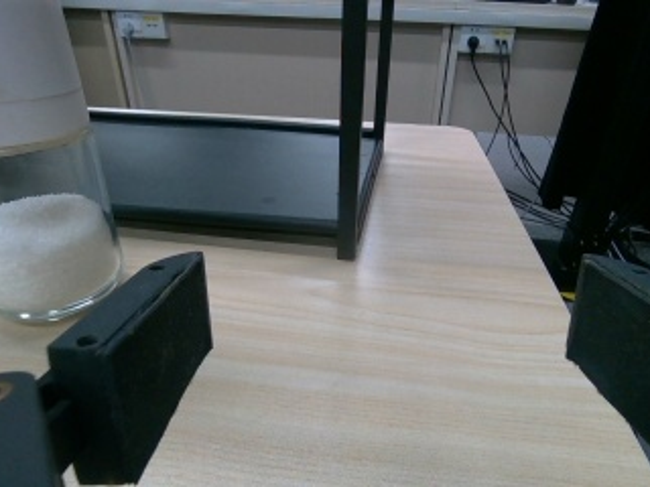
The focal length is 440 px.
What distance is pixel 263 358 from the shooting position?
0.184 m

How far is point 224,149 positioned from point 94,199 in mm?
199

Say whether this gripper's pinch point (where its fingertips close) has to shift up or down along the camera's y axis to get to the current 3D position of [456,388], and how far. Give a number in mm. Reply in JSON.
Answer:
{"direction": "down", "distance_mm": 48}

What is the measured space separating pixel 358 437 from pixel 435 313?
3.12 inches

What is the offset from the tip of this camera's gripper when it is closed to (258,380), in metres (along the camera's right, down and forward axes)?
(-0.040, 0.045, 0.061)

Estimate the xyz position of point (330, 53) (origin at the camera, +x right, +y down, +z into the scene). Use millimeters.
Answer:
(20, -661, 1535)

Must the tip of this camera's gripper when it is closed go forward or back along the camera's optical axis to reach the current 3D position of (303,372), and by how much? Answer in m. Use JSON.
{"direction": "forward", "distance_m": 0.065}

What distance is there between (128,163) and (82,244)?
181 millimetres

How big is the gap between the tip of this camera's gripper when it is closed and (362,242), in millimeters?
156

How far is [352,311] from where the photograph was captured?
8.28 inches

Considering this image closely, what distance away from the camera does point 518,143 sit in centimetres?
159.4

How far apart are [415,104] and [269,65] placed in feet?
1.783

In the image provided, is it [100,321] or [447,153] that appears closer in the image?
[100,321]

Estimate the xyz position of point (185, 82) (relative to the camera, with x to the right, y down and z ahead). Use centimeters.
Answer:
(-51.6, -60.2, 166.5)

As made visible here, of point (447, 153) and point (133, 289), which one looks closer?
point (133, 289)

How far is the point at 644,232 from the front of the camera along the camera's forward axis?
1.358 m

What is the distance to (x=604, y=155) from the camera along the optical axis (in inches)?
46.26

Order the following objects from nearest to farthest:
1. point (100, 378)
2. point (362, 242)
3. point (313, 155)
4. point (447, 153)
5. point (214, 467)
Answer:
point (100, 378) → point (214, 467) → point (362, 242) → point (313, 155) → point (447, 153)

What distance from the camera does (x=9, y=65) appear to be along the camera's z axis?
149 millimetres

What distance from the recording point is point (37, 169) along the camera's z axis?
0.167 meters

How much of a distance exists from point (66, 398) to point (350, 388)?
0.386ft

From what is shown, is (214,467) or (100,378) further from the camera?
(214,467)

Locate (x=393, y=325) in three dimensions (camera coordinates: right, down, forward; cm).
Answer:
(3.2, 3.8, 20.1)

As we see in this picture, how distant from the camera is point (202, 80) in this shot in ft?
5.424

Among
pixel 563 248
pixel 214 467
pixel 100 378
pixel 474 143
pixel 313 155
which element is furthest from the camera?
pixel 563 248

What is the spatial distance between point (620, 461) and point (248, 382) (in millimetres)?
133

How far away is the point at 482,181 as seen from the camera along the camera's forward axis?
0.357 m
